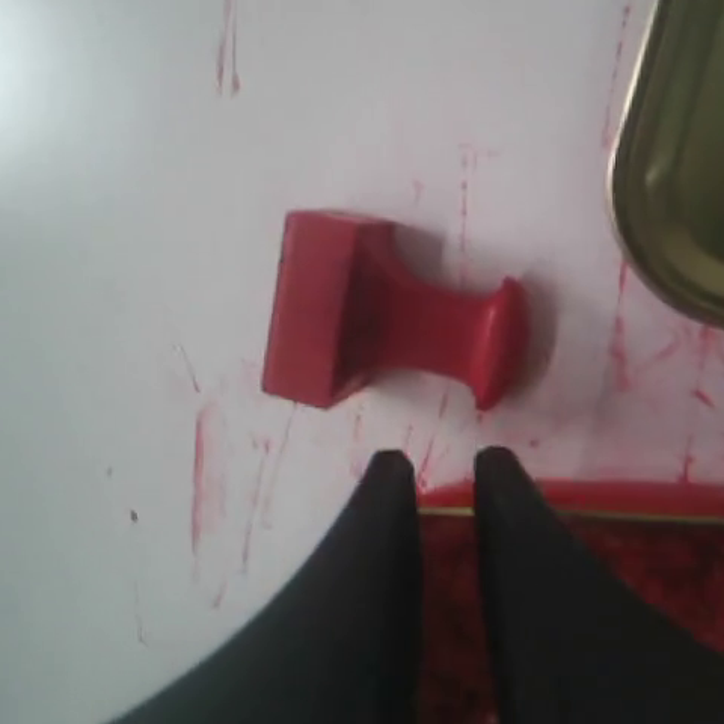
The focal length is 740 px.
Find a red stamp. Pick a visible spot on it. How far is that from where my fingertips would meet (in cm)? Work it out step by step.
Where the fingertips would meet: pixel (436, 538), depth ≈ 12.0 cm
Red stamp: pixel (391, 331), depth ≈ 16.4 cm
Forward = object depth − fingertip depth = 16.4 − 12.0 = 4.4 cm
Right of the fingertips ≈ -0.9 cm
Down from the fingertips ≈ -3.3 cm
Distance = √(forward² + right² + down²) = √(4.4² + (-0.9)² + (-3.3)²) = 5.6 cm
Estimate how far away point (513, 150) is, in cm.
16.1
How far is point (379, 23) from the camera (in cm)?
17.2
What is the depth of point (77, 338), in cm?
21.7
